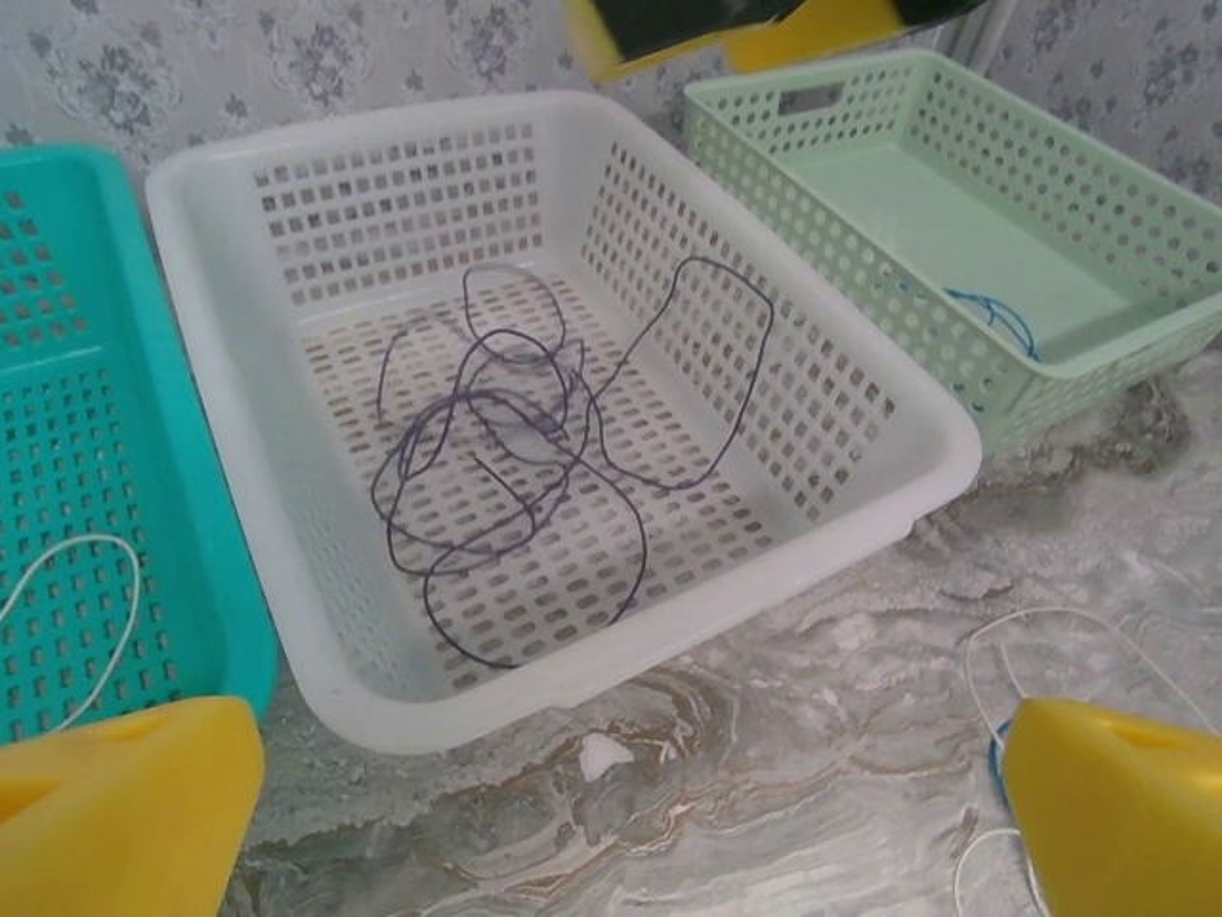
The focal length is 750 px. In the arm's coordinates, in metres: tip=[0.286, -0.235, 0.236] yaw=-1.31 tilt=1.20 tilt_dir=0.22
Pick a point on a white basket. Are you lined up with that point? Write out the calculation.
White basket: pixel (898, 497)
Where the gripper would land if lowered straight down: below the image
Gap right in the image: about 0.108 m
Gap up in the image: about 0.138 m
Image right, in the arm's axes = (cos(yaw), sin(yaw)) = (cos(-1.31), sin(-1.31)) = (0.258, -0.966)
Image up, in the arm's axes = (-sin(yaw), cos(yaw)) = (0.966, 0.258)
Move = gap right * image right + gap up * image up = 0.108 * (0.258, -0.966) + 0.138 * (0.966, 0.258) = (0.161, -0.069) m
Target = tip + move = (0.286, -0.235) + (0.161, -0.069) = (0.447, -0.304) m
Length of the move = sqrt(0.161^2 + (-0.069)^2) = 0.175 m
Lined up (within 0.02 m)? 0.175 >= 0.02, so no
